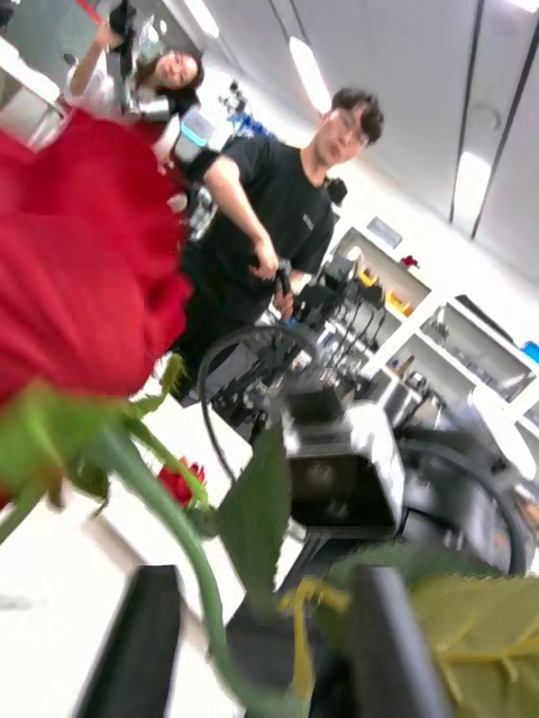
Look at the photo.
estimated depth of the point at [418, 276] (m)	5.44
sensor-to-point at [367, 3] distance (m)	3.15
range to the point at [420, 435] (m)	0.26
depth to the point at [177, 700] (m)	0.45
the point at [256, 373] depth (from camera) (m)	1.10
